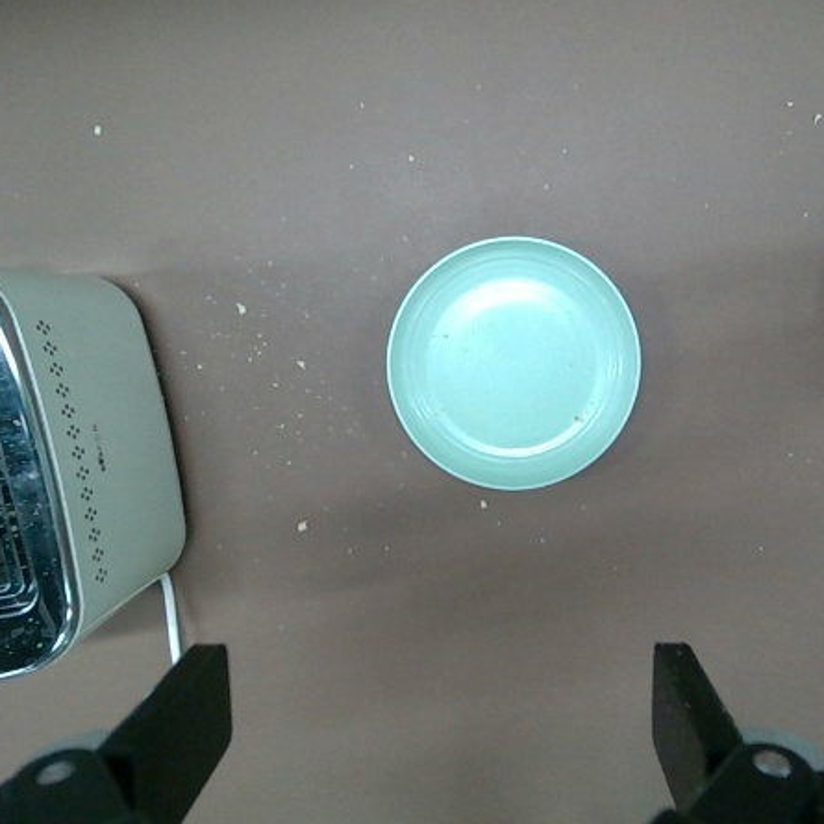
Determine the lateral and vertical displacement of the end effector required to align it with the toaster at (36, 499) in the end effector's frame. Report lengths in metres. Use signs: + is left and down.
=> +0.250, +0.023
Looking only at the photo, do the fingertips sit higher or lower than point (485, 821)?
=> higher
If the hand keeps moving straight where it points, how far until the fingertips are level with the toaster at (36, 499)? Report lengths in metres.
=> 0.242
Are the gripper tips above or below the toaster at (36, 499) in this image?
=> below
